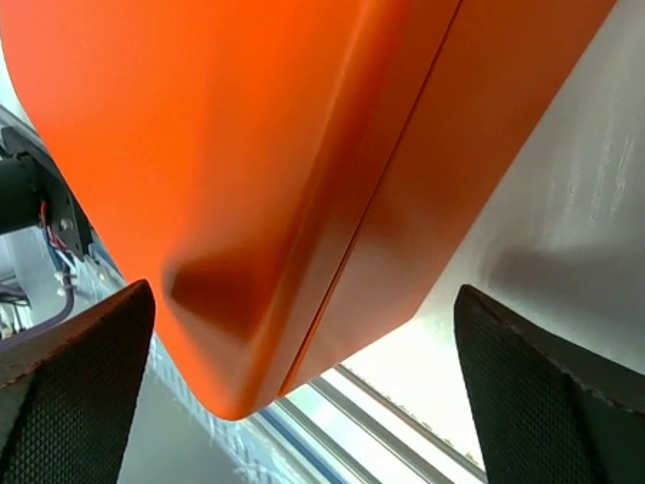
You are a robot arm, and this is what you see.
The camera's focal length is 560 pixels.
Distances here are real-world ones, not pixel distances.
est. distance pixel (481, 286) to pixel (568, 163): 44 mm
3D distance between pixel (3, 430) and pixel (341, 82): 65 mm
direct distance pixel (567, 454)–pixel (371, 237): 49 mm
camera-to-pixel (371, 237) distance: 108 mm
